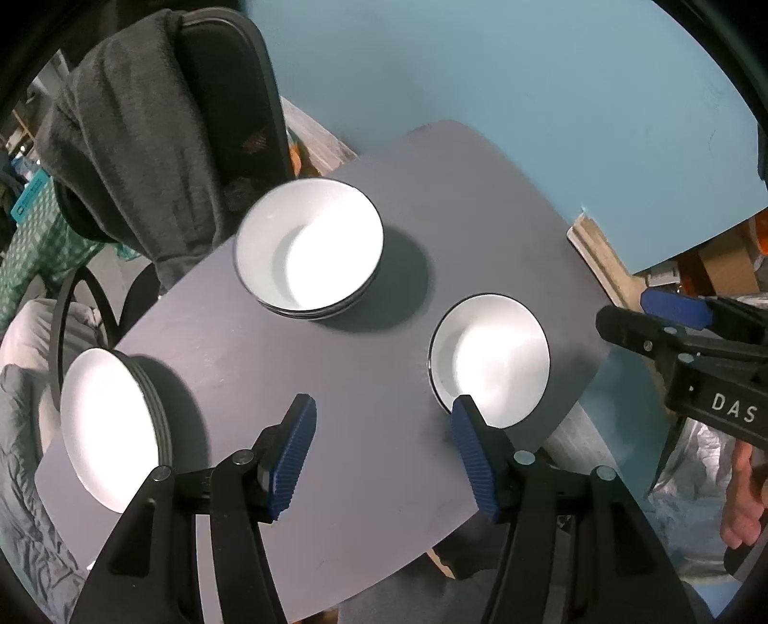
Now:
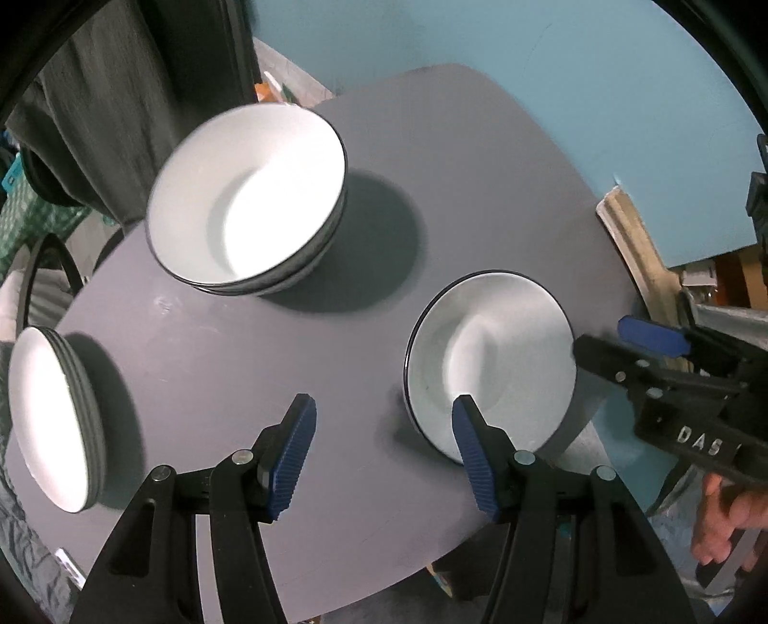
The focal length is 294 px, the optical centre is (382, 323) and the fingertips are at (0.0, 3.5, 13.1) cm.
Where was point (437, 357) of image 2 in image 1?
[449, 363]
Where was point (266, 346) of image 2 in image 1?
[319, 358]
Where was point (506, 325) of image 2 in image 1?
[499, 335]
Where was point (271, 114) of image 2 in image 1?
[316, 184]
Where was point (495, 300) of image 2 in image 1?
[487, 315]
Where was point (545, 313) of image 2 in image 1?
[526, 325]
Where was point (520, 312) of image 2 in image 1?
[507, 324]
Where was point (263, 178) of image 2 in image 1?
[313, 232]
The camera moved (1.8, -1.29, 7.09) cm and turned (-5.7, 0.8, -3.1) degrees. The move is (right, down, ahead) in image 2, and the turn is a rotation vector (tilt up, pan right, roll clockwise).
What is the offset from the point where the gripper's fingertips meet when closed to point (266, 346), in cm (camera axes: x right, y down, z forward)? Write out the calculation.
Same point in image 1: (319, 358)
Lens distortion: too large to triangulate
Depth ≈ 18.7 cm
Right of the camera ≈ -7.8 cm
Down from the camera ≈ 1.6 cm
Offset = (right, down, depth) - fingertips = (-7.8, 1.6, 18.7) - (0.0, 3.5, 13.1) = (-7.8, -1.9, 5.6) cm
Between the fingers? no
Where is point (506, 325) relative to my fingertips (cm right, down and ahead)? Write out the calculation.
Same point in image 1: (499, 335)
Lens distortion: too large to triangulate
Depth ≈ 17.9 cm
Right of the camera ≈ 8.1 cm
Down from the camera ≈ 0.1 cm
Offset = (right, down, depth) - fingertips = (8.1, 0.1, 17.9) - (0.0, 3.5, 13.1) = (8.1, -3.4, 4.8) cm
Between the fingers? no
